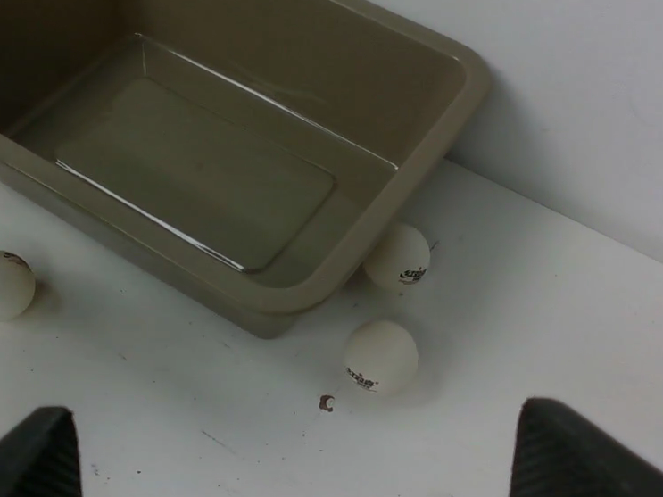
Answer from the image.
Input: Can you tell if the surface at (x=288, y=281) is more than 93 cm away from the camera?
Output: no
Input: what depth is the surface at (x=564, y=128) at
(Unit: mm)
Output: about 523 mm
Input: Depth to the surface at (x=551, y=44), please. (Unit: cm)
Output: about 48.6 cm
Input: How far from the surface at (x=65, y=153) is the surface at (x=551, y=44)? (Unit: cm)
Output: about 32.1 cm
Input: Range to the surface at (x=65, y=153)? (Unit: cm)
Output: about 54.7 cm
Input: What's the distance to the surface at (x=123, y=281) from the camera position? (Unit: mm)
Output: about 487 mm
